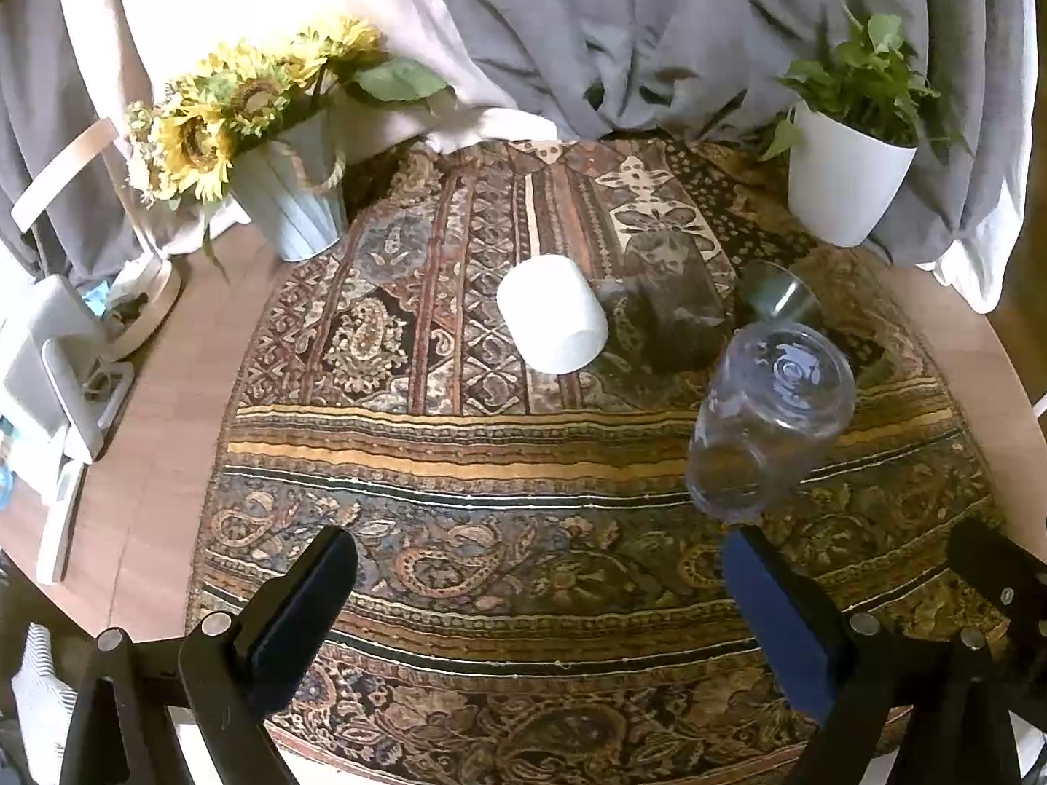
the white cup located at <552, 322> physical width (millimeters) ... 63
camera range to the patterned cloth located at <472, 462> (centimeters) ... 29
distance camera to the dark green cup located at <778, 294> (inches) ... 11
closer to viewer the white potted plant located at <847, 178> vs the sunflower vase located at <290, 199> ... white potted plant
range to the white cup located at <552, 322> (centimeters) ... 29
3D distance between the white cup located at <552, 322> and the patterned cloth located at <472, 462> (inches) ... 4
